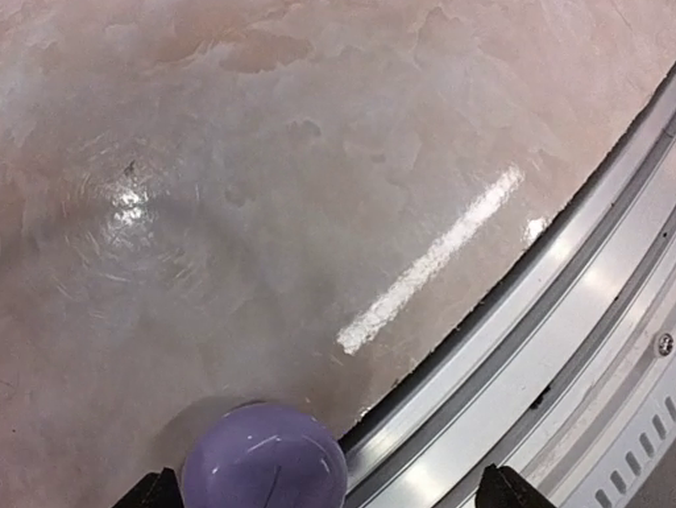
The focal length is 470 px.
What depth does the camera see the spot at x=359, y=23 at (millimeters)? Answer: 147 mm.
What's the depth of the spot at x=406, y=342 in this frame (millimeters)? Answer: 147 mm.
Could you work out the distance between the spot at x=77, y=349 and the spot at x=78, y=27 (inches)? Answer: 4 in.
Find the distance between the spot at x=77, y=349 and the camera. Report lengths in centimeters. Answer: 13 cm.
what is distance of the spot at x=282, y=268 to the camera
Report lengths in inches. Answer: 5 in.
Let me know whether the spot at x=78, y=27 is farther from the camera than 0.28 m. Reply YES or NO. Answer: NO.
